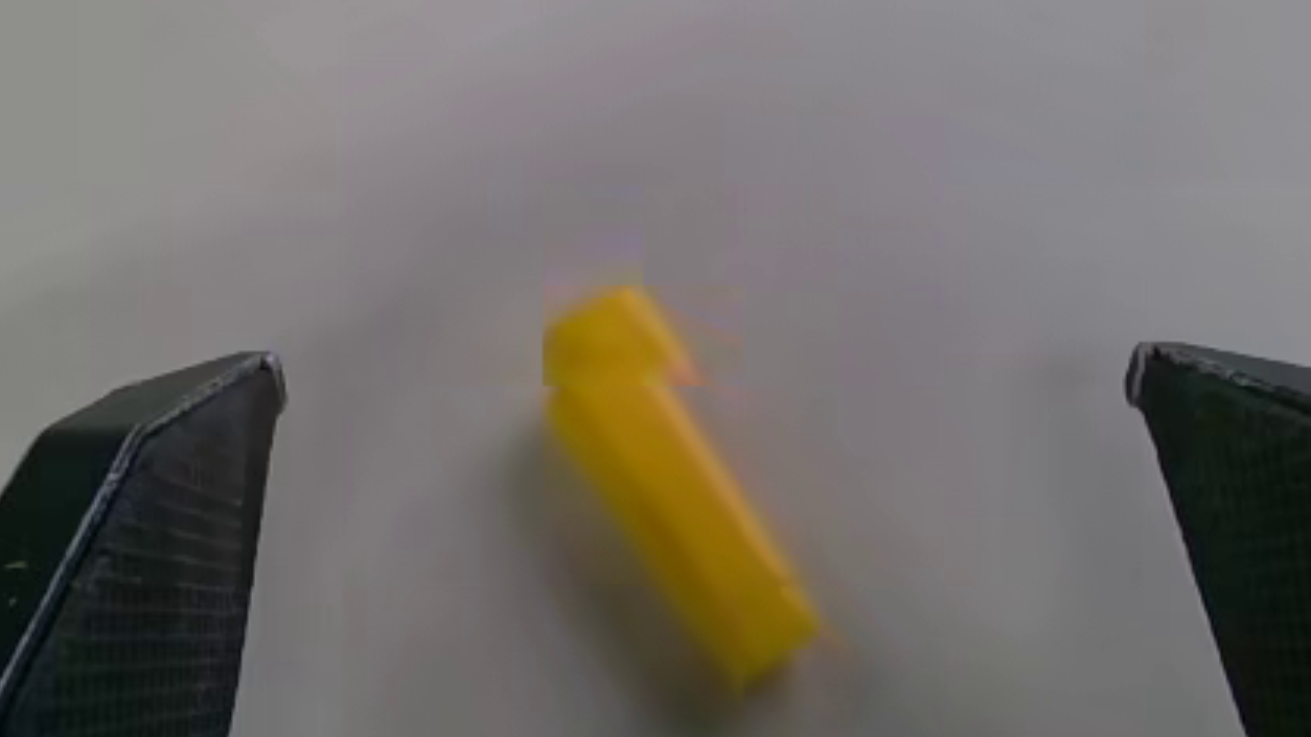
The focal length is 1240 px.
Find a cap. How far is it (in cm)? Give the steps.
Location: (679, 490)
Opposite edges: (571, 304), (761, 679)
Size in the image = sqrt((761 - 571)^2 + (679 - 304)^2) = 420 px
Physical size: about 3.8 cm
Depth = focal length * physical size / size in the image = 1240 * 3.8 / 420 = 11.2 cm
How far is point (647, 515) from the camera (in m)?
0.108
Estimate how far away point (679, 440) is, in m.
0.110
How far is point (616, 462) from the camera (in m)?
0.110
